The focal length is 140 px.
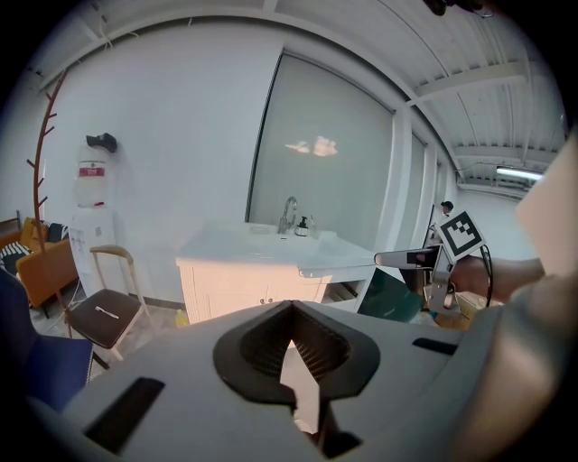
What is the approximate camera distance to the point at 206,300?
46.8 centimetres

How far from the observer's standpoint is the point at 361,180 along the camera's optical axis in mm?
1320

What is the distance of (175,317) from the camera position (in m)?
0.724

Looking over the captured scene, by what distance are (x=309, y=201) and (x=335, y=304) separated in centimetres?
84.6

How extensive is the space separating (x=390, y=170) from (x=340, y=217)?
100.9cm

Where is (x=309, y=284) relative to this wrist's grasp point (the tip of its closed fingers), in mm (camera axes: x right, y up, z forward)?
(81, -199, 494)

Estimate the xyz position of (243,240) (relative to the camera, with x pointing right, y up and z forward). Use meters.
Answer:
(-0.263, -0.056, 0.742)

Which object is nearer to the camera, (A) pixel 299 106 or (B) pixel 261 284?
(B) pixel 261 284

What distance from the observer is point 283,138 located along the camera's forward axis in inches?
39.48

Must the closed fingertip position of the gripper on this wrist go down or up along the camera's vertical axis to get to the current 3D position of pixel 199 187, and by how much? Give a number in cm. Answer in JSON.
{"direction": "up", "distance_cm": 33.6}

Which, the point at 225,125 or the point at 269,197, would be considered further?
the point at 269,197

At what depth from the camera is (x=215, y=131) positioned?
0.710 meters

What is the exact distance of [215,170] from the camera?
2.548 feet

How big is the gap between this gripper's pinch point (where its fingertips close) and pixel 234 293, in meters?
0.499

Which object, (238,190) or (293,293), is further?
(238,190)

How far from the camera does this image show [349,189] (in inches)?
50.90

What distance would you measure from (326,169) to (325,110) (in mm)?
607

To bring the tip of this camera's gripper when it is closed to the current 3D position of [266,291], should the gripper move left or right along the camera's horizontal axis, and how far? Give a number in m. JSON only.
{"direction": "left", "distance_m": 0.106}

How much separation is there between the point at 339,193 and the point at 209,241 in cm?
117.5

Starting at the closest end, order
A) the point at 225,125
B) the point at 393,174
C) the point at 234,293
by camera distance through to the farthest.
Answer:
the point at 234,293 < the point at 225,125 < the point at 393,174

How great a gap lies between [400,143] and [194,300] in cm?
244.3

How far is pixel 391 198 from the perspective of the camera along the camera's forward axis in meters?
1.436

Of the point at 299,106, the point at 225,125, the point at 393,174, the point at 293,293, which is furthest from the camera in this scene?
the point at 393,174

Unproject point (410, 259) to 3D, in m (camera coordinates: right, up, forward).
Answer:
(0.207, -0.050, 0.187)

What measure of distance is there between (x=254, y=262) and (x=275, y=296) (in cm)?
20.4

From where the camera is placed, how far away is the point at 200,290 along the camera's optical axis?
449mm

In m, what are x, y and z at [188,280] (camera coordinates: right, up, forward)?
(-0.382, -0.187, 0.425)
